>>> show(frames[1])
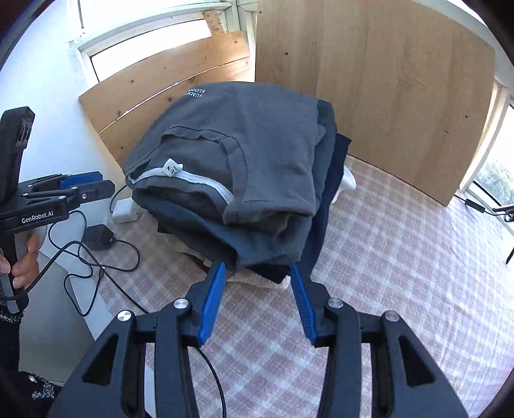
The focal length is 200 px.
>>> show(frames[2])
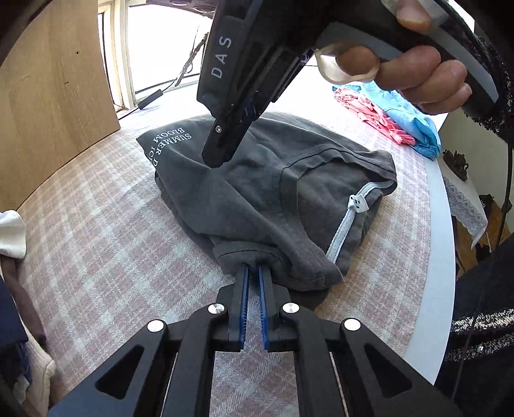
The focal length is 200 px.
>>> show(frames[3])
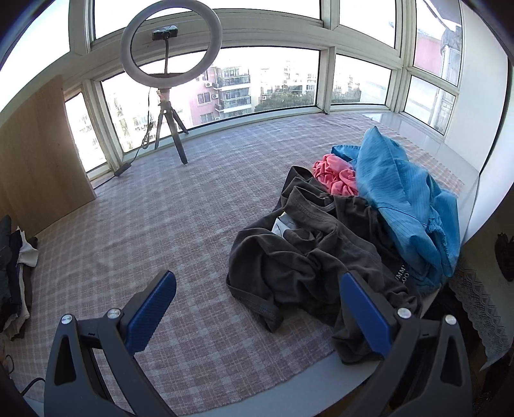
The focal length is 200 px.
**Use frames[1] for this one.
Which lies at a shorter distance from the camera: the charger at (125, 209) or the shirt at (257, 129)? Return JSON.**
{"result": "shirt"}

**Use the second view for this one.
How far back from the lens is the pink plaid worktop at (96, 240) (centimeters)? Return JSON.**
{"result_cm": 13.9}

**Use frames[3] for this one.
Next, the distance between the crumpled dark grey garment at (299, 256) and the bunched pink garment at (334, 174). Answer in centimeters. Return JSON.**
{"result_cm": 23.9}

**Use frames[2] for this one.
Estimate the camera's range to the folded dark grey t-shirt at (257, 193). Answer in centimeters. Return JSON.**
{"result_cm": 14.4}

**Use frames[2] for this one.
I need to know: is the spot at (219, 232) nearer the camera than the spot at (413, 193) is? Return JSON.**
{"result": true}

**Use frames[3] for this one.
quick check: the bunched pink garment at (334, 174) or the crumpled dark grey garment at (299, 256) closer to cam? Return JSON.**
{"result": "crumpled dark grey garment"}

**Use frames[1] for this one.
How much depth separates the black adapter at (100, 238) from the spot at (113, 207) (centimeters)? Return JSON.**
{"result_cm": 6.9}

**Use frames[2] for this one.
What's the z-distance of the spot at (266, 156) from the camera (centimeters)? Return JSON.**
{"result_cm": 16.7}

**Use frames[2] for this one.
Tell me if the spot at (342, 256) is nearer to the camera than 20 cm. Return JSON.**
{"result": true}

